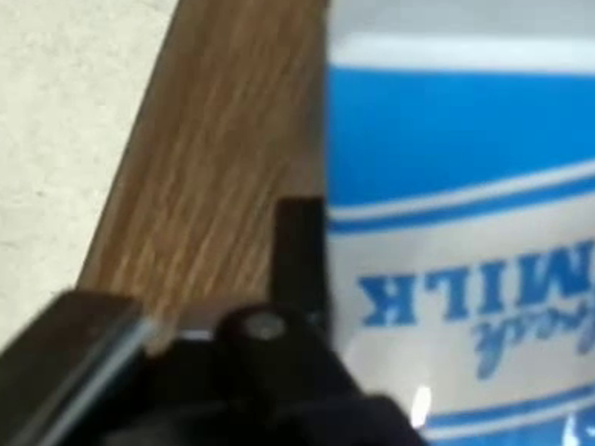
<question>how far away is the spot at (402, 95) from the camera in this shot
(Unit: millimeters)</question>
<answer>125</answer>
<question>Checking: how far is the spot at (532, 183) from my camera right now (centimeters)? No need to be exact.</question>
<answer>13</answer>
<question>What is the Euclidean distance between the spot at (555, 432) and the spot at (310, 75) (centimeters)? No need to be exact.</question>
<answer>7</answer>
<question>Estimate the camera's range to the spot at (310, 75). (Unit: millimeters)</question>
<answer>177</answer>
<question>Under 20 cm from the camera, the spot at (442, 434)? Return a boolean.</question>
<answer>True</answer>
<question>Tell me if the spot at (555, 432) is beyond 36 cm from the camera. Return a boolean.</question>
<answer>False</answer>
